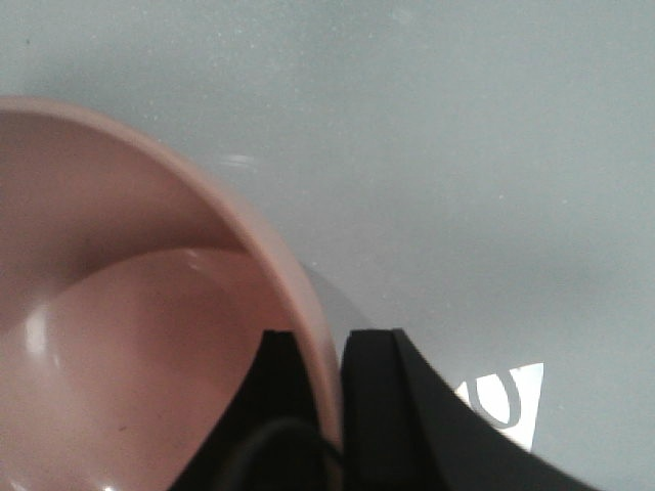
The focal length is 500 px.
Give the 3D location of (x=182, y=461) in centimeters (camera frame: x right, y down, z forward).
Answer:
(-4.2, 6.8, 15.1)

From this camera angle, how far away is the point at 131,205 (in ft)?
0.453

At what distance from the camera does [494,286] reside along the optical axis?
0.148 meters

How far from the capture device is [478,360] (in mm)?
150

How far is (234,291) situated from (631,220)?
11.5 cm

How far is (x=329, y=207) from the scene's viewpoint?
6.08 inches

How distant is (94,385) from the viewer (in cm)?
15.6

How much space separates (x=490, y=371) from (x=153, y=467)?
104 mm

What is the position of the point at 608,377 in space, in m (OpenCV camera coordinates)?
(0.081, 0.041, 0.146)

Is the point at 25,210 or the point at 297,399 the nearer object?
the point at 297,399

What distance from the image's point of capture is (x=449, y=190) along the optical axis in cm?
14.9

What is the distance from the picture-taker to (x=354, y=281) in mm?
155

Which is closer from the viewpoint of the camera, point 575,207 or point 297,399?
point 297,399

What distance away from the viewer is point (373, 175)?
0.152 metres

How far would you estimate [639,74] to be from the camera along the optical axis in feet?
0.460

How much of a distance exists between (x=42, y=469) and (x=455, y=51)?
0.560ft

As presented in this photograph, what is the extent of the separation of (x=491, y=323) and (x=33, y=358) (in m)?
0.138

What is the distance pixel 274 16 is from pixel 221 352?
102 millimetres

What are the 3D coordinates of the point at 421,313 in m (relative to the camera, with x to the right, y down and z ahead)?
(0.029, 0.024, 0.152)

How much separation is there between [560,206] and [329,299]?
0.072m
